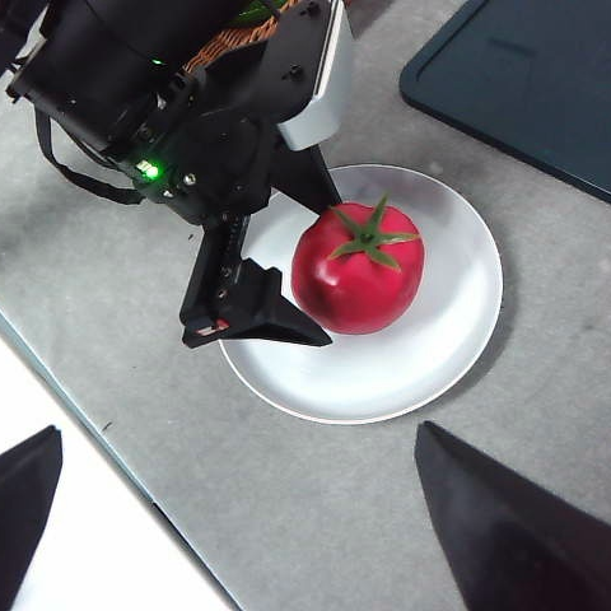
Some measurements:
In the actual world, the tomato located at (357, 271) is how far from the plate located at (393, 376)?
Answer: 8.6 centimeters
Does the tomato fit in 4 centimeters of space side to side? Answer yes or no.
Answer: no
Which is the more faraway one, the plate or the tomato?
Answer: the plate
